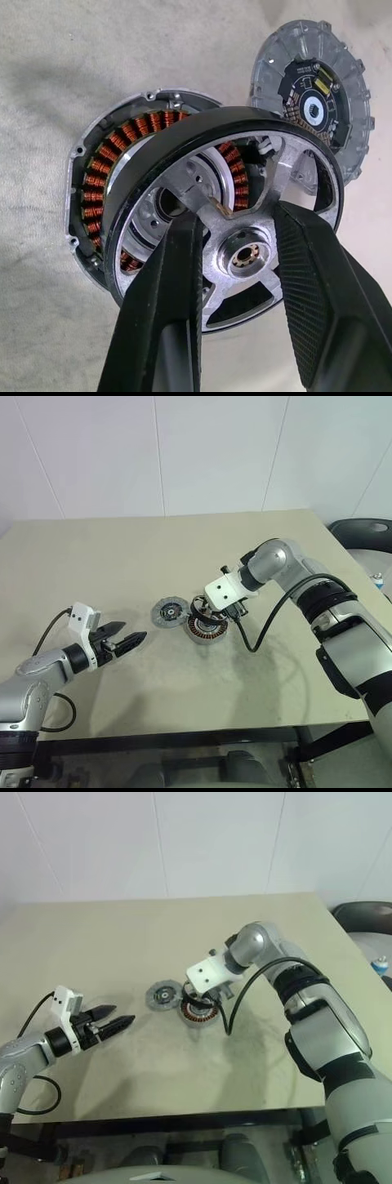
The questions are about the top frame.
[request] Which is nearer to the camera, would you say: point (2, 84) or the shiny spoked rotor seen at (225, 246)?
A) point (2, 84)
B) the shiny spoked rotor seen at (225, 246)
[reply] B)
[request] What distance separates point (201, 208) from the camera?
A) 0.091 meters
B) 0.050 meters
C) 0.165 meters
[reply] A)
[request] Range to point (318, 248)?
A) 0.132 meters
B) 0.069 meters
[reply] B)
